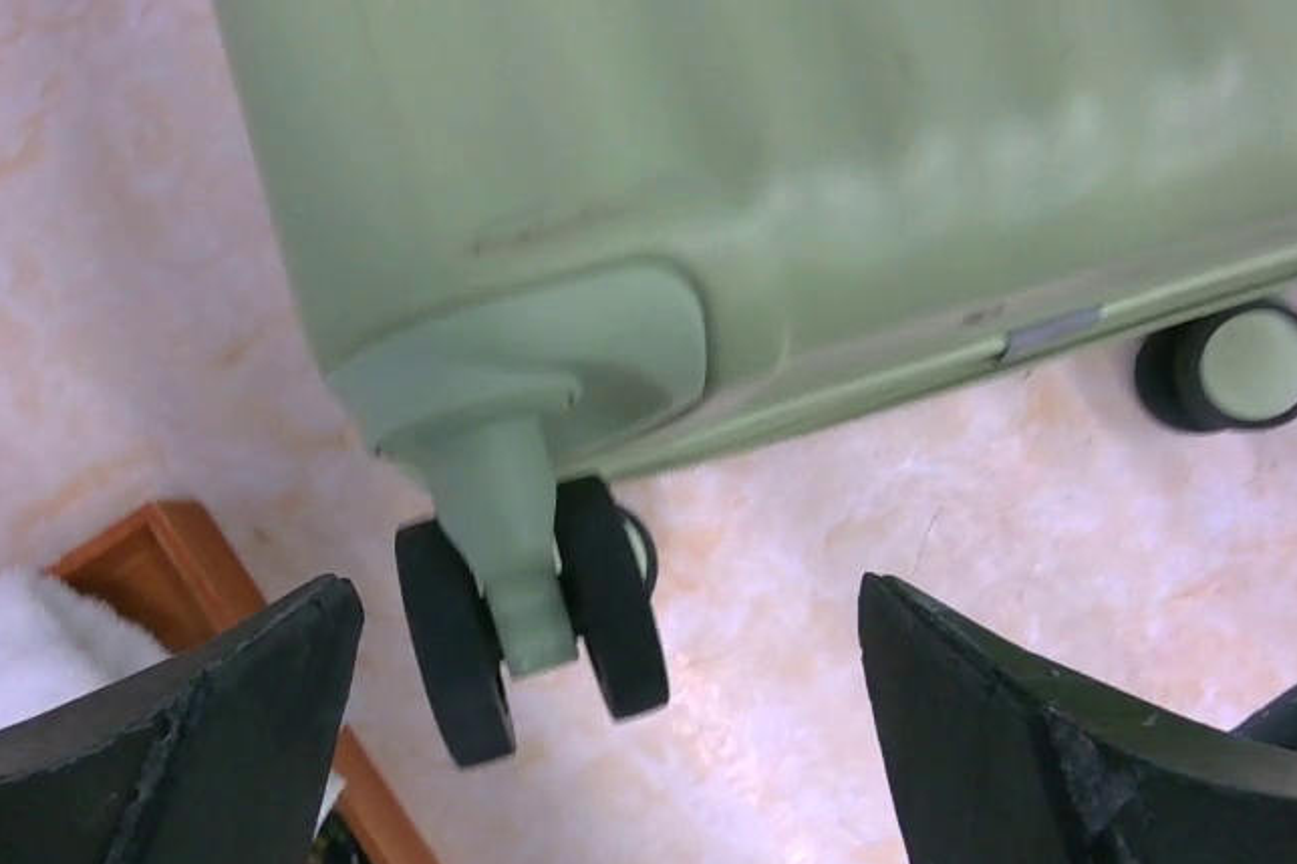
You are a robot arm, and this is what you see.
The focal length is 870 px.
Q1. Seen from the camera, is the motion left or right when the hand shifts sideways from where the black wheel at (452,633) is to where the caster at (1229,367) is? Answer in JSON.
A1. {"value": "right"}

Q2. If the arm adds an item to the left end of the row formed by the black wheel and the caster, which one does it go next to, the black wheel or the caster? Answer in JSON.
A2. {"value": "the black wheel"}

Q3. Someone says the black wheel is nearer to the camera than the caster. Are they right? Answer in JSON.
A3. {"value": "yes"}

